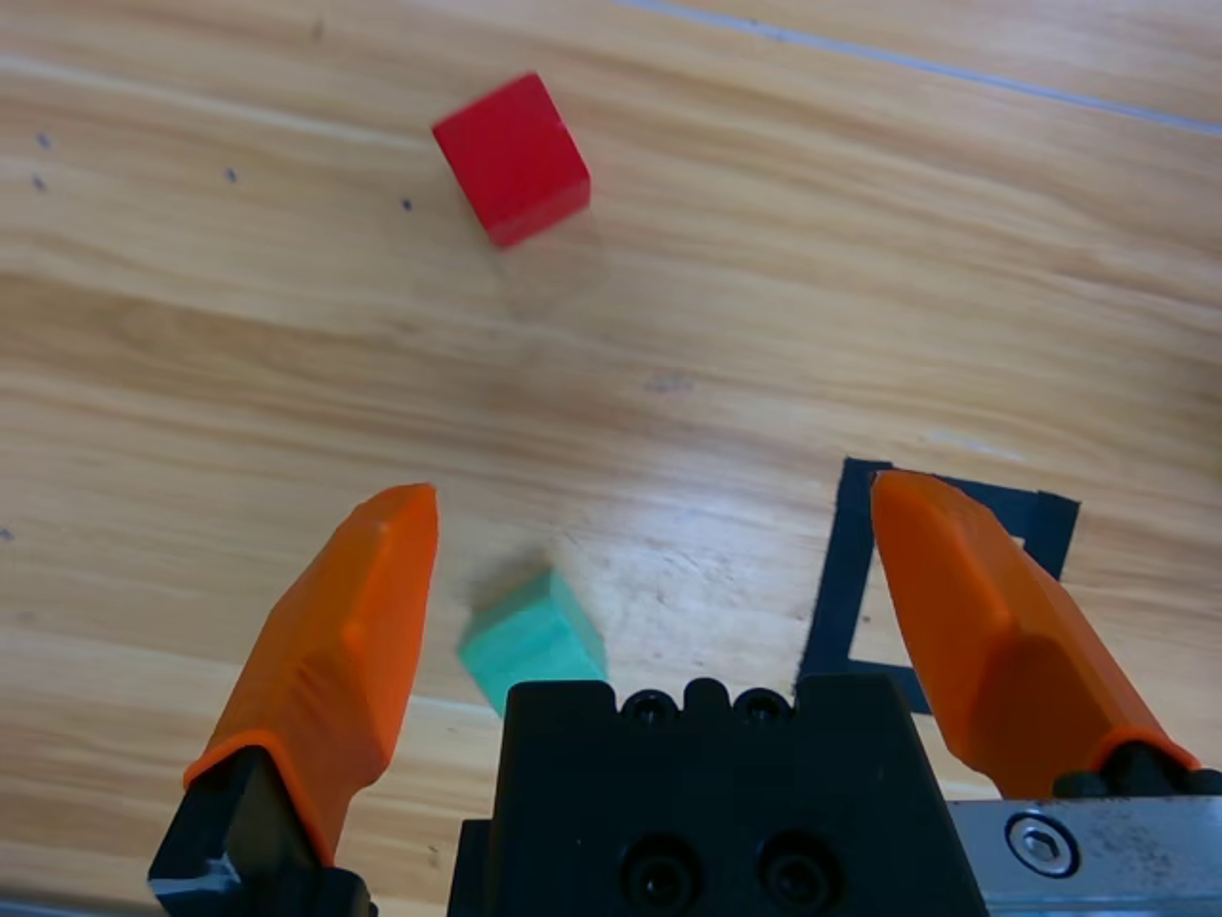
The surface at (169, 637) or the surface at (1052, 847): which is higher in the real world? surface at (1052, 847)
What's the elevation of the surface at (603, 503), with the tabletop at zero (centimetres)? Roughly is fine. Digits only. 0
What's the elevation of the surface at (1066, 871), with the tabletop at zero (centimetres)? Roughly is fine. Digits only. 24
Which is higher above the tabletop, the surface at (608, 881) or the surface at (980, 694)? surface at (608, 881)
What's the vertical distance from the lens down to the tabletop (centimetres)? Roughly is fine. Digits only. 30
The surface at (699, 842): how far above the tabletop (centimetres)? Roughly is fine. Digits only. 24
